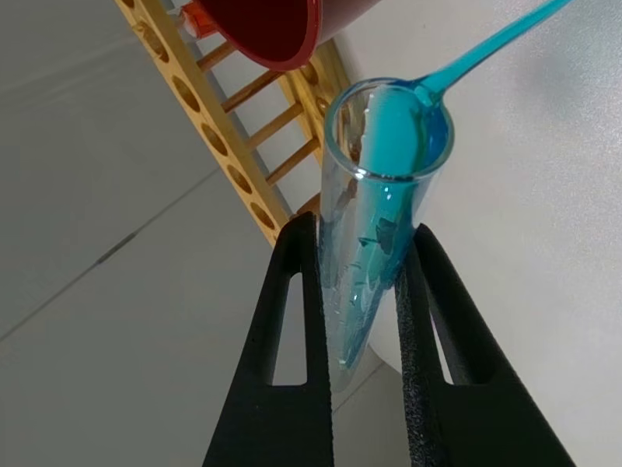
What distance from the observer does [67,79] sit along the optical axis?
427 millimetres

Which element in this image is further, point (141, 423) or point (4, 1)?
point (141, 423)

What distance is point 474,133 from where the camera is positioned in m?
0.26

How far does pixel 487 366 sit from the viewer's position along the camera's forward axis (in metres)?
0.08

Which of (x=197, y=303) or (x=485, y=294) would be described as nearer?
(x=485, y=294)

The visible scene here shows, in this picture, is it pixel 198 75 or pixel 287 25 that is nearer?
pixel 287 25

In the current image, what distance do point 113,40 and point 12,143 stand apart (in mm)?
121

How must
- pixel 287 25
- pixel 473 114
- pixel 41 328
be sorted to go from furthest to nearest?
pixel 41 328, pixel 473 114, pixel 287 25

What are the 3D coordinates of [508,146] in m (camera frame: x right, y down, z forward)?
(0.096, -0.042, 0.243)

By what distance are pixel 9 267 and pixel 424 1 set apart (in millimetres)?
418

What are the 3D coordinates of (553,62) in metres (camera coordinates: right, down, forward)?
(0.094, -0.066, 0.194)

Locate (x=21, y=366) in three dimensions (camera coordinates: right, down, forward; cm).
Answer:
(-28.5, 13.1, 48.8)

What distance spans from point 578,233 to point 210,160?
37.4 centimetres

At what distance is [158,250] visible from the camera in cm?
52.6

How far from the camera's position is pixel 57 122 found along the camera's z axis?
43.4 centimetres

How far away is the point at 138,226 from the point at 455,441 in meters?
0.48

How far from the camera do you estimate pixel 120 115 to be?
18.13 inches

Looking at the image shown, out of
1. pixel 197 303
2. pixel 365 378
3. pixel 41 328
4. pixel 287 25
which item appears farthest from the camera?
pixel 365 378

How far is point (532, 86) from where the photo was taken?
0.686 feet

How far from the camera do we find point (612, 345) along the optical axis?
0.28 meters

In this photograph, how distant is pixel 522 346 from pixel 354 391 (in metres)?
0.44

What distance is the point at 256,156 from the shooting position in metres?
0.54

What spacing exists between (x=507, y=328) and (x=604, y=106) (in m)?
0.22
